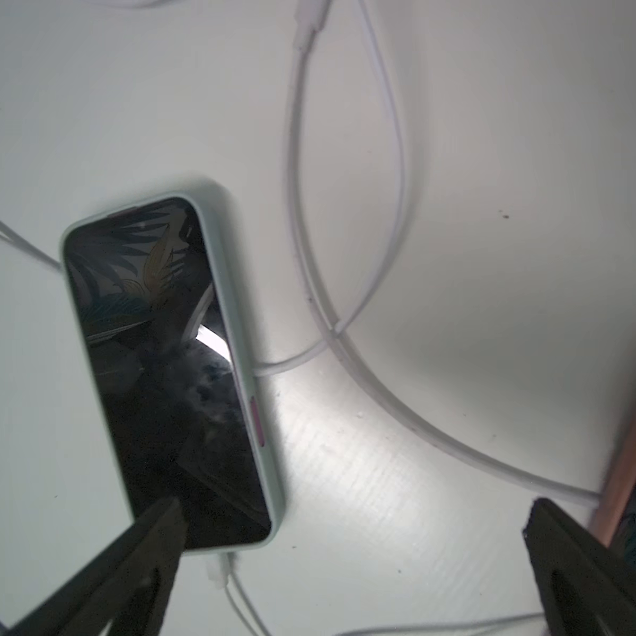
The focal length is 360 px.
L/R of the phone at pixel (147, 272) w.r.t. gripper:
Left.
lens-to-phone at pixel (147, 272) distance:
15.5 cm.
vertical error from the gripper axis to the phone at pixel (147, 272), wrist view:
3.3 cm up.
